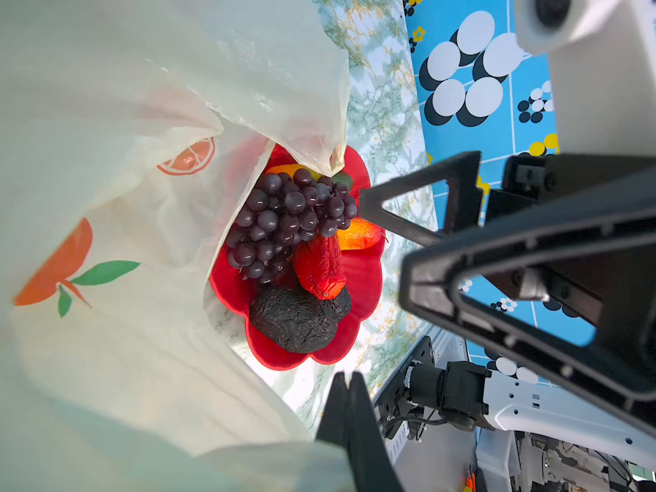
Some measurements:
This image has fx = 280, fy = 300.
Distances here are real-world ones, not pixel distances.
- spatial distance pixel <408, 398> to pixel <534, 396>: 197 millimeters
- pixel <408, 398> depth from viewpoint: 497 millimeters
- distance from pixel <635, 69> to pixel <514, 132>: 620 millimeters
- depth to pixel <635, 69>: 70 millimeters
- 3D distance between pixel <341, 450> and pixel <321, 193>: 225 millimeters
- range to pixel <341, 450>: 65 millimeters
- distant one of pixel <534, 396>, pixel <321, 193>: pixel <534, 396>
